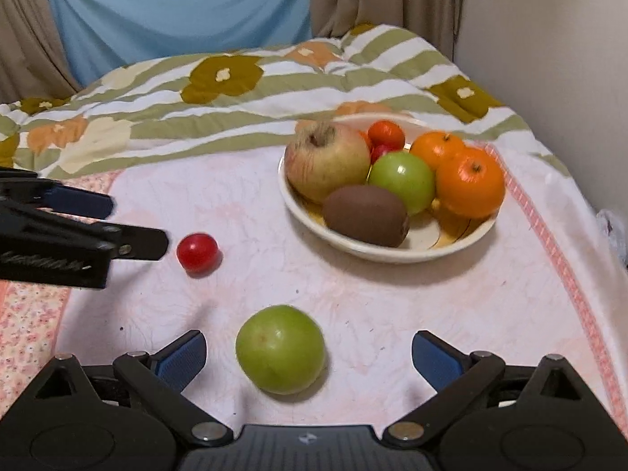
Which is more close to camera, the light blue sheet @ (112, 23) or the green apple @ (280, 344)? green apple
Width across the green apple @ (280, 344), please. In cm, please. 5.1
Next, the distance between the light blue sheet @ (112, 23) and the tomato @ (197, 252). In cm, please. 154.2
